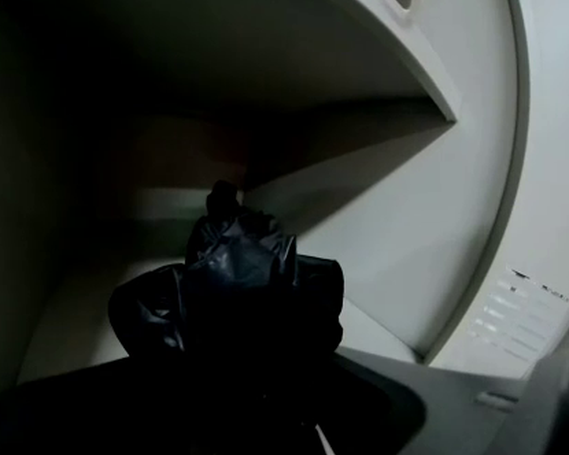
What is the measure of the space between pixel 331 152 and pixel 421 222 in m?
0.127

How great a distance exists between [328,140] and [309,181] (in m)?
0.056

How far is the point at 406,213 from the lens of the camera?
17.6 cm

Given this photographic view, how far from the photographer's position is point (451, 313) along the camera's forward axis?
0.460 feet

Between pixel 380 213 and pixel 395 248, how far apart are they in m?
0.037

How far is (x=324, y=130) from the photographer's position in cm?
24.6

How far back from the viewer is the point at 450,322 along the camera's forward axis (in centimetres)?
13.5

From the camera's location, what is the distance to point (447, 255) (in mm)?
148

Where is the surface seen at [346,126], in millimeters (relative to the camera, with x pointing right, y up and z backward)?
(70, 113, -220)

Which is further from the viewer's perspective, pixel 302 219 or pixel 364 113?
pixel 302 219

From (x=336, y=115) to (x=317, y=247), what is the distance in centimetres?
16.0

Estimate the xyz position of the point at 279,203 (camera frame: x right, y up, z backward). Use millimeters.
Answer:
(-8, 36, -312)

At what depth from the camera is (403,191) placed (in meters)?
0.176

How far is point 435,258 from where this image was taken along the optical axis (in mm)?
156

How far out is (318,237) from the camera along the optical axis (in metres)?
0.256

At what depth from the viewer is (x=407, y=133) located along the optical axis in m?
0.169

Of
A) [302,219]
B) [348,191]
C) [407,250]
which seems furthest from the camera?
[302,219]

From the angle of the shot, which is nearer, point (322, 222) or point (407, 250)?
point (407, 250)

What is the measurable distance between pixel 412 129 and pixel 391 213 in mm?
78

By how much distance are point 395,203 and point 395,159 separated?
40mm

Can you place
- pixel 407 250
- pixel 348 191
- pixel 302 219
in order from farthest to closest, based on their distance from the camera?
pixel 302 219 → pixel 348 191 → pixel 407 250

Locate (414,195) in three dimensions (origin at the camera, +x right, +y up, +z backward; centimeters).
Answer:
(11.4, 3.0, -16.9)

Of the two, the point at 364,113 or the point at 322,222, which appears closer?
the point at 364,113
